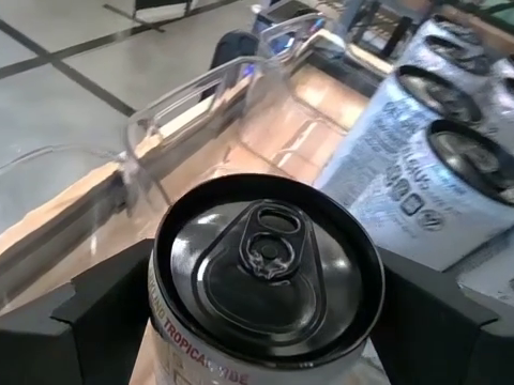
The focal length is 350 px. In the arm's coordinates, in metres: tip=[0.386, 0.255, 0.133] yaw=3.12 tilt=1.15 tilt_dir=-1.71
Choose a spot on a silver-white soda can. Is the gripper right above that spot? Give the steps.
Silver-white soda can: at (418, 97)
Spot straight below the gripper: (258, 256)
Gap right in the image ≈ 0.088 m
Gap up in the image ≈ 0.100 m
Image right, in the arm's axes = (cos(yaw), sin(yaw)) = (cos(3.12), sin(3.12)) = (-1.000, 0.022)
Image up, in the arm's axes = (-sin(yaw), cos(yaw)) = (-0.022, -1.000)
Move = gap right * image right + gap up * image up = 0.088 * (-1.000, 0.022) + 0.100 * (-0.022, -1.000) = (-0.090, -0.098) m
Target = tip + move = (0.386, 0.255) + (-0.090, -0.098) = (0.296, 0.157) m
Length of the move = sqrt((-0.090)^2 + (-0.098)^2) = 0.133 m
Lined up (within 0.02 m)? 0.133 >= 0.02, so no
